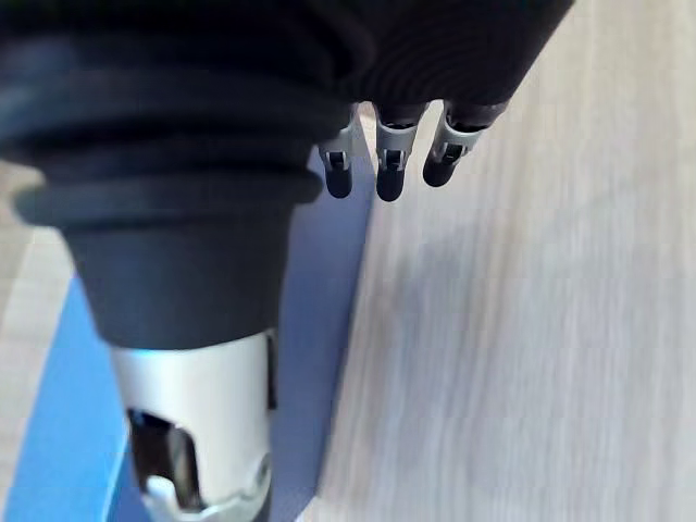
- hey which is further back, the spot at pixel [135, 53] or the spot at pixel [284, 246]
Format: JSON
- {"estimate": "spot at pixel [284, 246]"}
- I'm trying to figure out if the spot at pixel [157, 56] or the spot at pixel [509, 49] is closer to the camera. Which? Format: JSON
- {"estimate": "spot at pixel [157, 56]"}
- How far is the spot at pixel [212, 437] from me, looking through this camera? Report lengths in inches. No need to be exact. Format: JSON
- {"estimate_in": 2}
